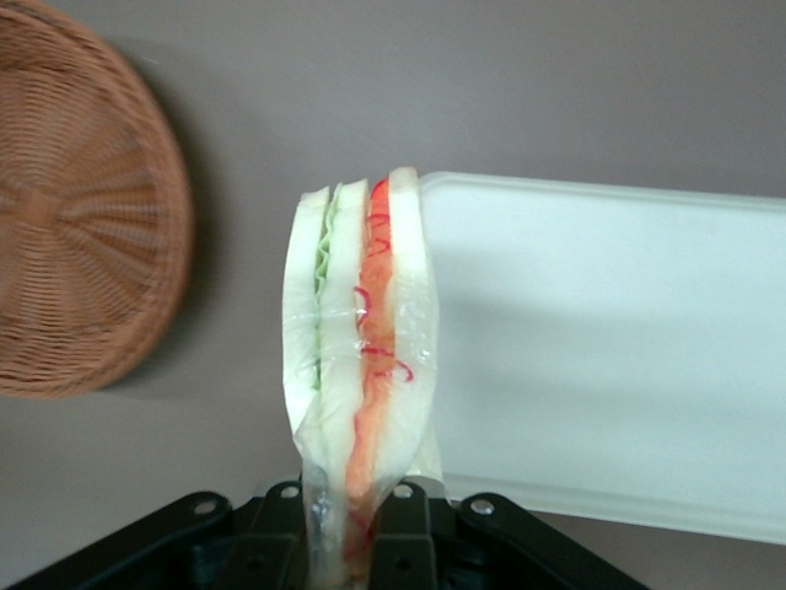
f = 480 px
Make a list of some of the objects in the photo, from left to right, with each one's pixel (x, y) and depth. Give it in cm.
1. brown wicker basket: [96, 216]; 38.3 cm
2. white plastic tray: [609, 353]; 37.4 cm

